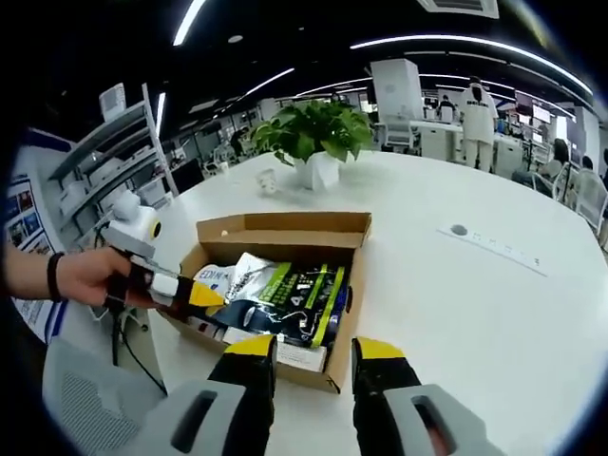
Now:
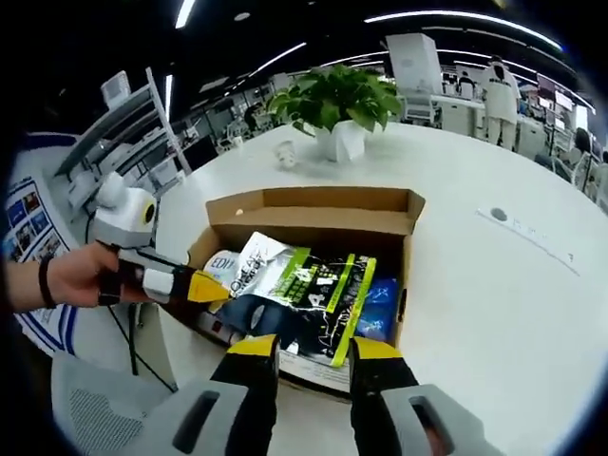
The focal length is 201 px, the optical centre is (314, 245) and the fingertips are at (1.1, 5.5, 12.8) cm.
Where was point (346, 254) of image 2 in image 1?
[320, 264]
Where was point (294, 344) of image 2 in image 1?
[281, 334]
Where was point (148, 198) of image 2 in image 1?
[157, 216]
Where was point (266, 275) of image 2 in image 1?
[255, 284]
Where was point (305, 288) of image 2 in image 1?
[288, 292]
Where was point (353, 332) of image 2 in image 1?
[327, 324]
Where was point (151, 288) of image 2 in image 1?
[158, 291]
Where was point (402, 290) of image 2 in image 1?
[348, 289]
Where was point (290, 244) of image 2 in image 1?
[273, 260]
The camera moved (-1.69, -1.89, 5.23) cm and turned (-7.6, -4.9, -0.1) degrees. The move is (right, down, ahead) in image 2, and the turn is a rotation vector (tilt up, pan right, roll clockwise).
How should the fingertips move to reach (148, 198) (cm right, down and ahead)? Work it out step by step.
Match in image 1: (157, 216)
Lens distortion: too large to triangulate
Depth ≈ 15.9 cm
Right of the camera ≈ -18.1 cm
Down from the camera ≈ -5.2 cm
From the fingertips = (right, down, depth) - fingertips = (-18.1, -5.2, 15.9) - (1.1, 5.5, 12.8) = (-19.2, -10.7, 3.1) cm
If I closed now, would that point be between the fingertips? no
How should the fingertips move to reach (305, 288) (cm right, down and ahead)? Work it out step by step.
Match in image 1: (288, 292)
Lens distortion: small
Corrected for the turn = (288, 292) rotated by (7.6, 4.9, 0.1) degrees = (306, 264)
Shift in y = 264 - 288 = -24 px
Pixels from centre = 264 - 245 = 19 px
Depth = (focal length × move down - pixels from centre × move ahead) / shift = (201 × (-1.89) - 19 × 5.23) / (-24) = (-379.89 - 99.37) / (-24) = -479.26 / (-24) = 20.0 cm
Right of the camera = (x - centre x) × depth / focal length = (305 - 314) × 20.0 / 201 = -0.9 cm
Down from the camera = (y - centre y) × depth / focal length = (288 - 245) × 20.0 / 201 = 4.3 cm
From the fingertips = (right, down, depth) - fingertips = (-0.9, 4.3, 20.0) - (1.1, 5.5, 12.8) = (-2.0, -1.2, 7.2) cm
If I closed now, would that point be between the fingertips? no
